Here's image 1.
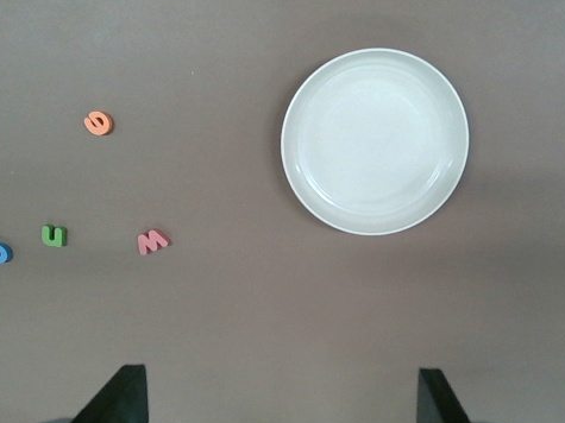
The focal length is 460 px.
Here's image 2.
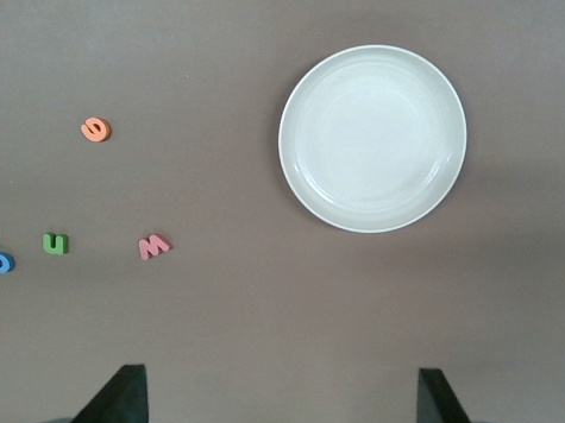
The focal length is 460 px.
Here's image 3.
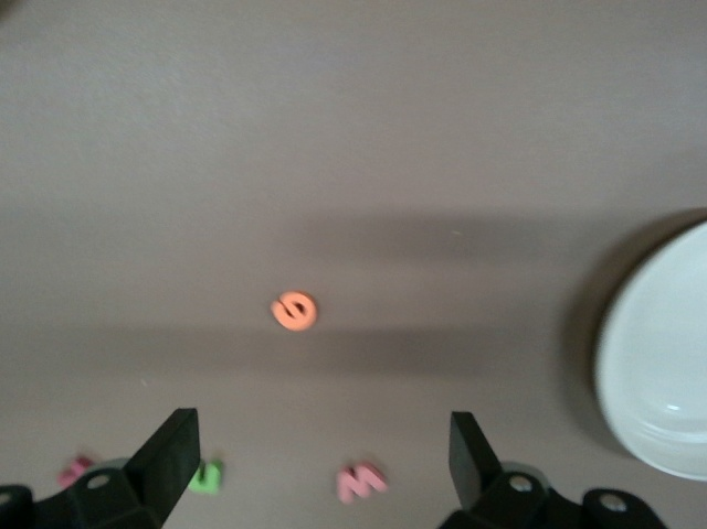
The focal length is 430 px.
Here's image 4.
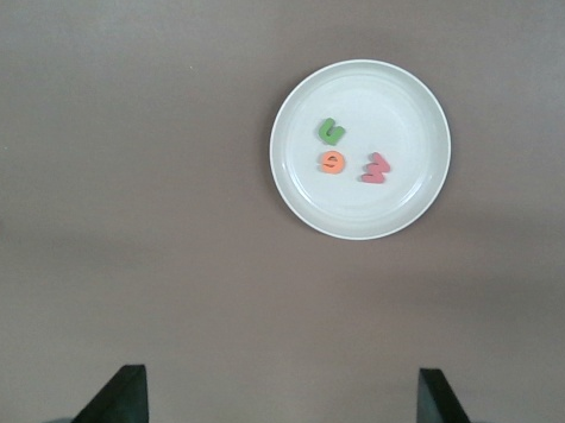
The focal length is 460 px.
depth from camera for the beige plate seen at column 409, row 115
0.508 meters
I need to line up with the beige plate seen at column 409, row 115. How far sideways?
0.117 meters to the right
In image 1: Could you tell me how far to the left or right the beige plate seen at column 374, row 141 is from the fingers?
0.076 meters to the right
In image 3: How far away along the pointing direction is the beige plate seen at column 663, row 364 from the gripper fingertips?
0.132 meters
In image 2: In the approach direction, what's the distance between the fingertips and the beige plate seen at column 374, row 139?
0.352 meters
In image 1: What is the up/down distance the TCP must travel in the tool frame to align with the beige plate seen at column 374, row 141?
0.095 meters up
